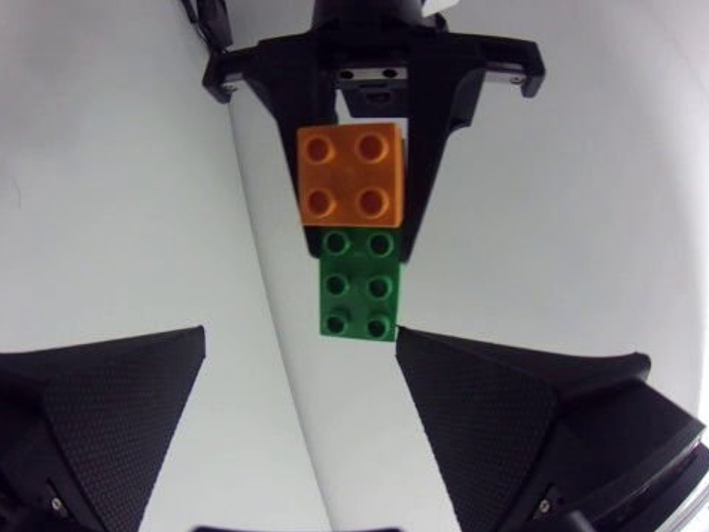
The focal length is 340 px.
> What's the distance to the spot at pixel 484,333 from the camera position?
66.1 centimetres
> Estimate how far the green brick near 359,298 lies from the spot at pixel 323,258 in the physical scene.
2.0 centimetres
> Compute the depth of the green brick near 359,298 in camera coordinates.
12.9 centimetres
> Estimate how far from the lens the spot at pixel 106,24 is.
25.0 centimetres
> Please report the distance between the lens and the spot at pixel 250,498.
35.0 centimetres
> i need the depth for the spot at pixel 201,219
46.1 centimetres
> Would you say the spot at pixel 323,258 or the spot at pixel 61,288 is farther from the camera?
the spot at pixel 61,288
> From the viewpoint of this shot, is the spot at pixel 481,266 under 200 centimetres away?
yep
